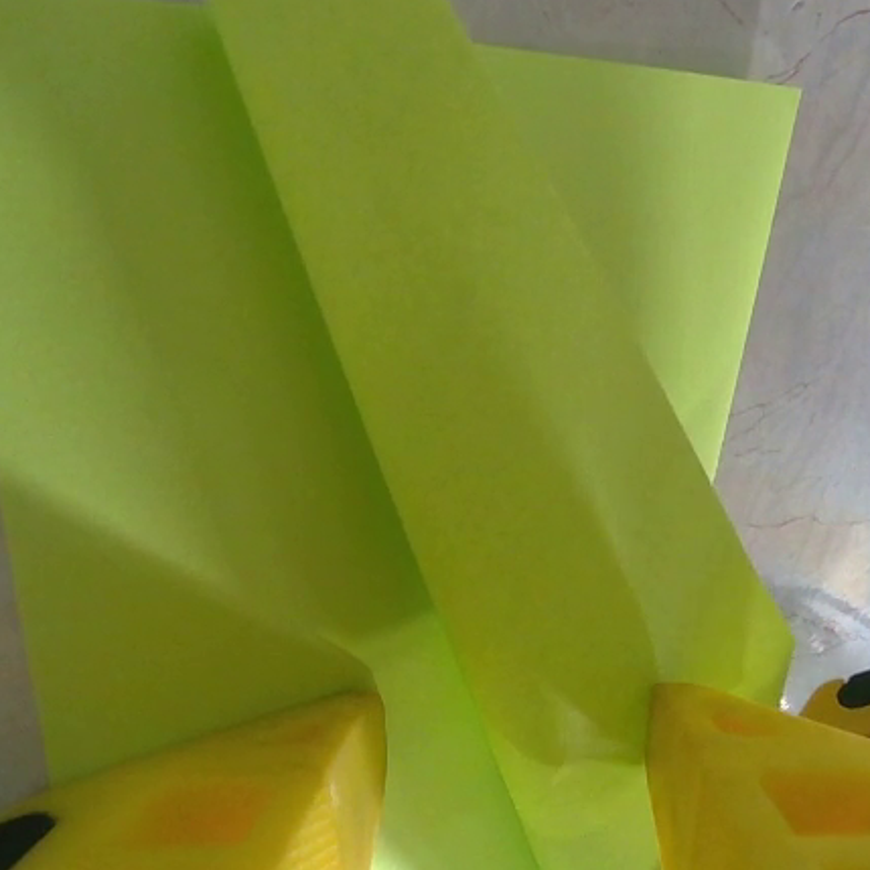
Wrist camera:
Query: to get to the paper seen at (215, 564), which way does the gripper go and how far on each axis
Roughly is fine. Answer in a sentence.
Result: Seen from the gripper's frame, the fingertips reach the paper seen at (215, 564) by moving 3 cm to the left, 3 cm up and 1 cm back.
